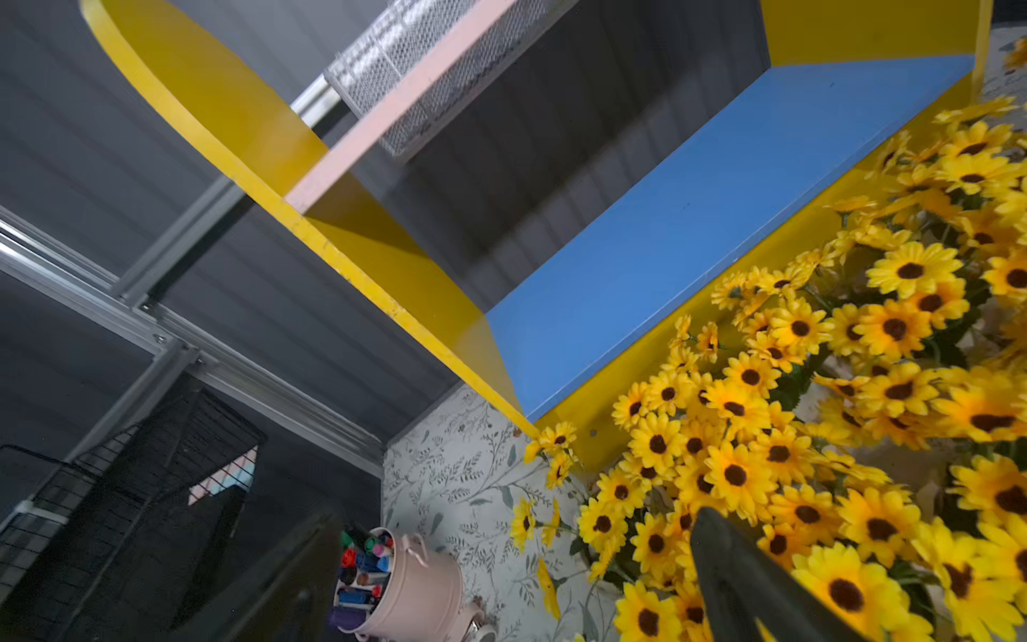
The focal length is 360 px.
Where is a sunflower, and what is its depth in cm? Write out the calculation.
Location: (647, 620)
Opposite edges: (617, 612), (675, 612)
Size in the image = 675 - 617 = 58 px
Physical size ≈ 3.2 cm
Distance from the camera = focal length × physical size / size in the image = 360 × 3.2 / 58 = 19.9 cm
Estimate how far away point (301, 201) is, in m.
0.213
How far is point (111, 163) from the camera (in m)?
0.444
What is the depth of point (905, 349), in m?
0.215
